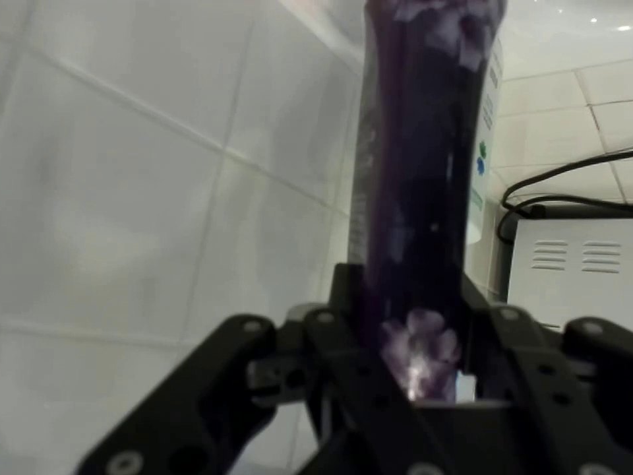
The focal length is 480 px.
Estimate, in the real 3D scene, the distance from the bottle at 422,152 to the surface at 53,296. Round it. around 17cm
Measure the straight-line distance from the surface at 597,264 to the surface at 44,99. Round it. around 56cm
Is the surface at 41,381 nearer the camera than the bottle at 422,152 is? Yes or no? no
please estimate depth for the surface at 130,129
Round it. around 23cm
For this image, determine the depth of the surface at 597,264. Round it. around 55cm
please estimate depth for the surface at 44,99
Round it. around 20cm
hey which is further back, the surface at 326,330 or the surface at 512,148 the surface at 512,148
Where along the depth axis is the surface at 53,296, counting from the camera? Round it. around 21cm
